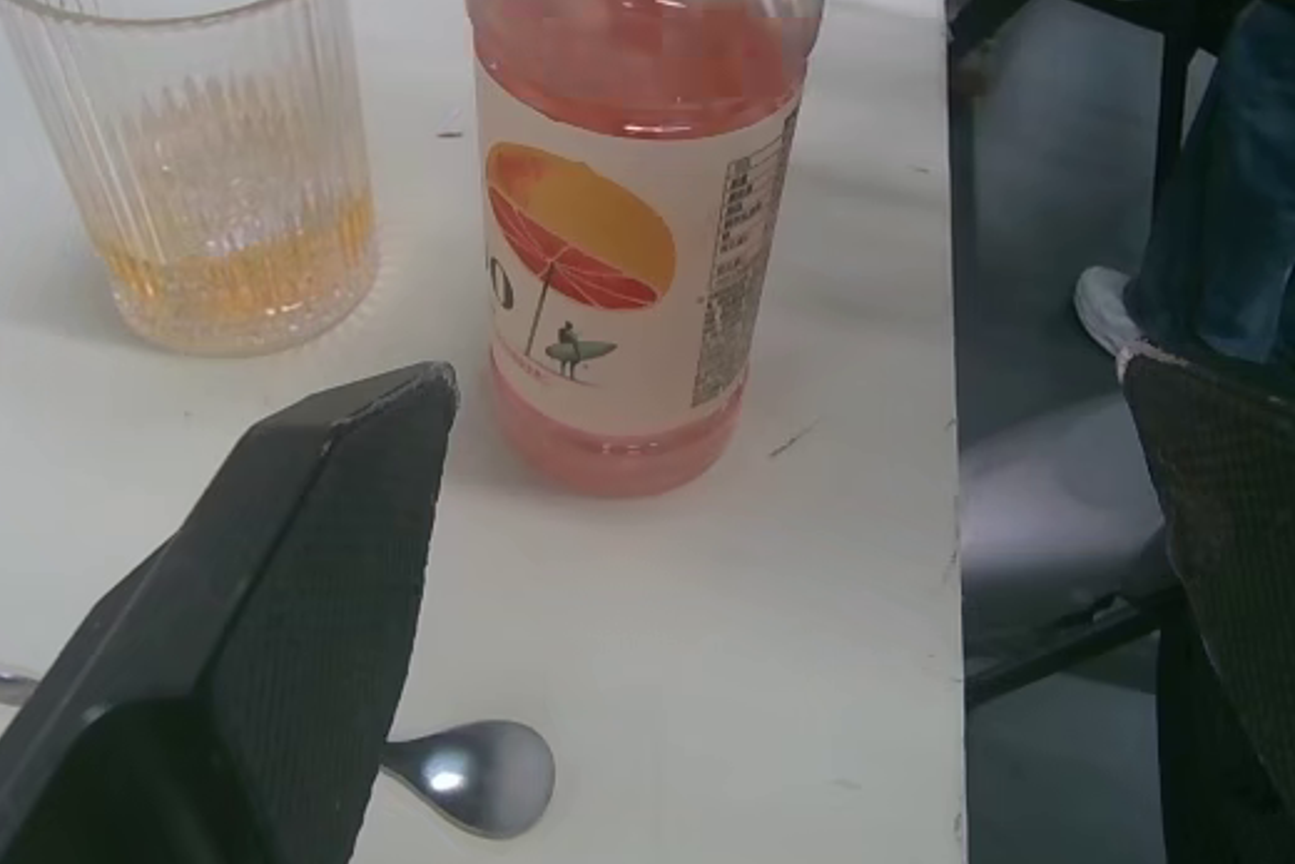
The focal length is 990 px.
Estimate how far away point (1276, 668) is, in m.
0.08
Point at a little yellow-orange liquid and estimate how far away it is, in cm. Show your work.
Position in the image: (205, 235)
Edge pixels: (93, 230), (374, 230)
Size in the image = 374 - 93 = 281 px
Actual size: about 6.3 cm
Distance = focal length * actual size / size in the image = 990 * 6.3 / 281 = 22.2 cm
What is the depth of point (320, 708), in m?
0.07
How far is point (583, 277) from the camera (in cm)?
17.6
